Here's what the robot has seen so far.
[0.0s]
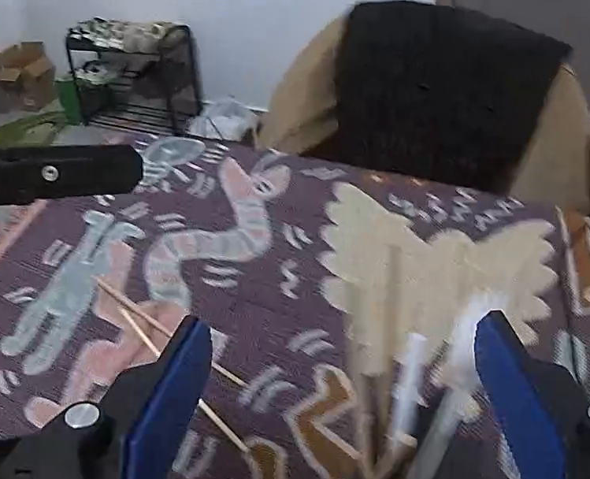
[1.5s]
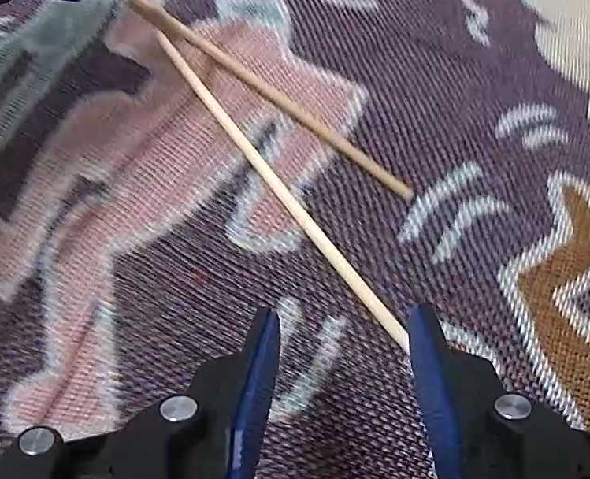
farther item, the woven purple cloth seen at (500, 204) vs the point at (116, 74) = point at (116, 74)
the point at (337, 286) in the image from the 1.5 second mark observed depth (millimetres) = 165
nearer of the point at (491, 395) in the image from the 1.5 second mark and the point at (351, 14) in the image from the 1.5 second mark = point at (491, 395) in the image from the 1.5 second mark
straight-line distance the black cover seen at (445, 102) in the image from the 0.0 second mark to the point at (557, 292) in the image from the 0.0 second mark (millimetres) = 284
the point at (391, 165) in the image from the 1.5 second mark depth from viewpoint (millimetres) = 185
